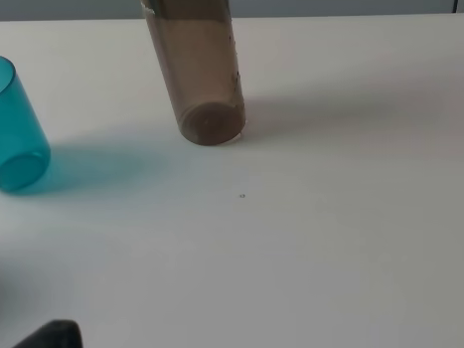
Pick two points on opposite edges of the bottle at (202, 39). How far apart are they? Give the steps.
Actual size ~ 5.8 cm
Opposite edges: (154, 47), (232, 35)
Apparent size = sqrt((232 - 154)**2 + (47 - 35)**2) = 79 px
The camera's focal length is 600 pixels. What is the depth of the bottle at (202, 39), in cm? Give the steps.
Depth = focal length * actual size / apparent size = 600 * 5.8 / 79 = 44.1 cm
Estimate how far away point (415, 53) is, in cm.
59.2
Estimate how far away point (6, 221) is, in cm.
45.6
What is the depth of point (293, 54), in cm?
59.8
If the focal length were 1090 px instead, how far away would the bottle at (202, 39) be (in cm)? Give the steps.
Depth = focal length * actual size / apparent size = 1090 * 5.8 / 79 = 80.0 cm
